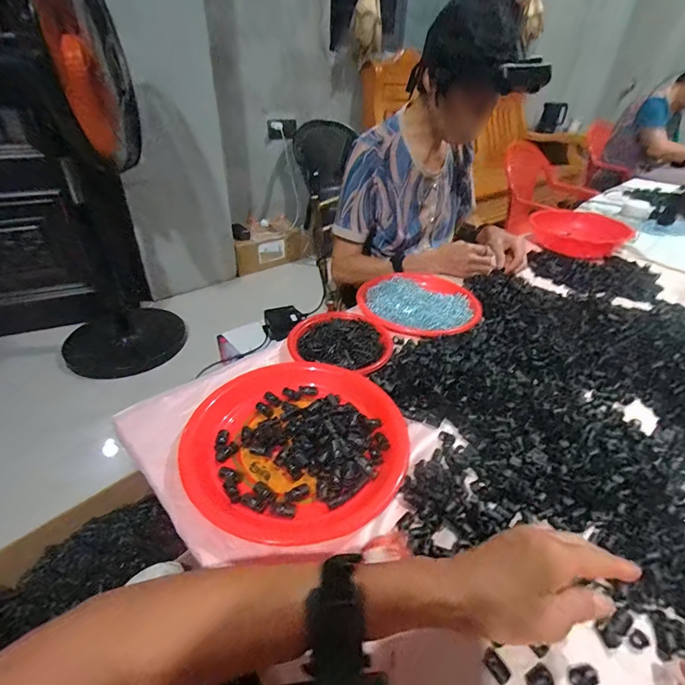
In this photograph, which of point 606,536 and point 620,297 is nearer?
point 606,536

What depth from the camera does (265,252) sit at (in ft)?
5.962

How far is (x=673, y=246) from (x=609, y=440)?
851 mm

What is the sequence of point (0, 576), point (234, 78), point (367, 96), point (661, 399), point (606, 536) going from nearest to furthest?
point (606, 536) < point (661, 399) < point (0, 576) < point (234, 78) < point (367, 96)

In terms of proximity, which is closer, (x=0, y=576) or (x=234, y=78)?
(x=0, y=576)

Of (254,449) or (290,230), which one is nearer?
(254,449)

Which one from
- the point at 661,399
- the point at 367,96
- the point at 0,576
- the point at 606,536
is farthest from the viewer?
the point at 367,96

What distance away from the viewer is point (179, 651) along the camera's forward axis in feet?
0.750

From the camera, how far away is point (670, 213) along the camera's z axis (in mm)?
1167

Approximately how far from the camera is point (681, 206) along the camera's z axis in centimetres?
119.3

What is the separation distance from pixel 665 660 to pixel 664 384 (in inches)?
14.48

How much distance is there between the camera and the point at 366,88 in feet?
5.953

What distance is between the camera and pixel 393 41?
1887 millimetres

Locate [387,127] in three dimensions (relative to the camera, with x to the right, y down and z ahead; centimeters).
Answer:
(9.6, -45.5, 82.4)

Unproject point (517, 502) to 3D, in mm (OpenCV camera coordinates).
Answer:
(184, 169, 410)

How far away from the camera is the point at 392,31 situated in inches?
73.35

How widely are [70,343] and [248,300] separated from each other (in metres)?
0.740

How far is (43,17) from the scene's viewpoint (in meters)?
0.702

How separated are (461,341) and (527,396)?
0.123 meters

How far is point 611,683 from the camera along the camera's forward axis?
30.3cm

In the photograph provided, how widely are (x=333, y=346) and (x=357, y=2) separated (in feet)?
5.830

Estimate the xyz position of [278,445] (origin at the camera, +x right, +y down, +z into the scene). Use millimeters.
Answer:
(-76, 122, 461)

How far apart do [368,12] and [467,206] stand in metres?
1.262
